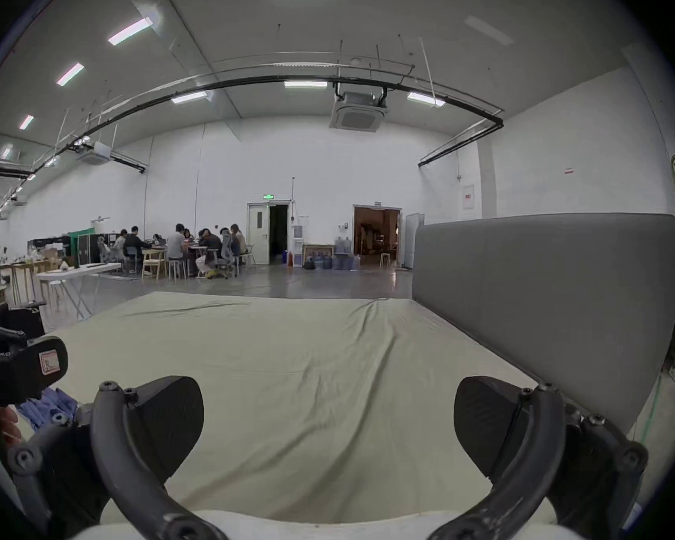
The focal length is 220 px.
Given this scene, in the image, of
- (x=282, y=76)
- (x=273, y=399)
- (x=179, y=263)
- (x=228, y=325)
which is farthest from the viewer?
(x=179, y=263)

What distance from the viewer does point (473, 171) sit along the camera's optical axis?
6.407 m

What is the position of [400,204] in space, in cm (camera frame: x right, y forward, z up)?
(218.3, 732.8, 223.9)

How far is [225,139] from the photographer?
20.641 ft

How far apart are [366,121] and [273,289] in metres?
3.723

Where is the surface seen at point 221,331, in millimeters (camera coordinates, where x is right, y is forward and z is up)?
(-496, 848, -263)

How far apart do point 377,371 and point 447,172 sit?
28.978 ft

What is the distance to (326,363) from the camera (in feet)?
2.210

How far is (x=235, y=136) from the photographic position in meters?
6.057

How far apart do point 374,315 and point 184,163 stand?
861.0 cm

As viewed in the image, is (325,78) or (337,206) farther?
(337,206)

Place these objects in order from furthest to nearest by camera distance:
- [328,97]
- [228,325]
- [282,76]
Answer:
[328,97]
[282,76]
[228,325]

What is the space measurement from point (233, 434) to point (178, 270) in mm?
5271

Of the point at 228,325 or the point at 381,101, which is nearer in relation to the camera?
the point at 228,325

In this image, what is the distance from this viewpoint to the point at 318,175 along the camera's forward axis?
22.608 feet

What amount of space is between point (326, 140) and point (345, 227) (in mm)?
3096

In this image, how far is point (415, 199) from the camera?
7.358 m

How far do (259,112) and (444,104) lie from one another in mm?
6026

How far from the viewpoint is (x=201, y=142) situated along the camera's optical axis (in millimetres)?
6172

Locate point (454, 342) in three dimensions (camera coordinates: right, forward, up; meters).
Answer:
(0.478, 0.804, -0.292)

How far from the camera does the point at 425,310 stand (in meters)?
1.230

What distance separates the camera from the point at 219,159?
20.918ft

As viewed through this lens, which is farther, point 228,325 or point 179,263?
point 179,263
